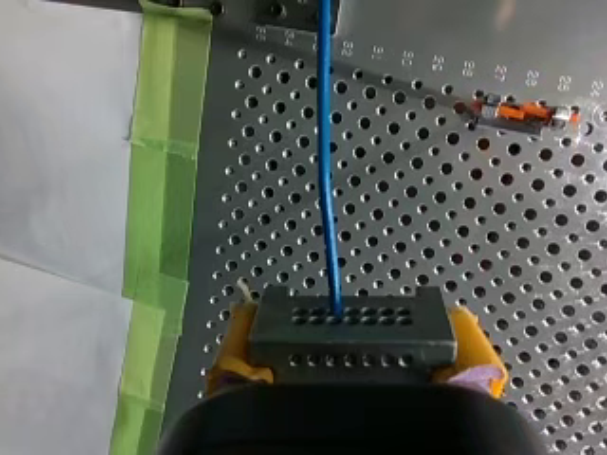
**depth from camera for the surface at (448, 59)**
Looks like 36.6 cm.

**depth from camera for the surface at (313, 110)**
Looks like 39.2 cm.

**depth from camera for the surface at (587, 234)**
Looks like 36.6 cm.

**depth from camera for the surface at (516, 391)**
Looks like 39.7 cm.

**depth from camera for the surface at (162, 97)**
Looks like 41.5 cm.

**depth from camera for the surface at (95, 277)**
Looks like 45.7 cm.

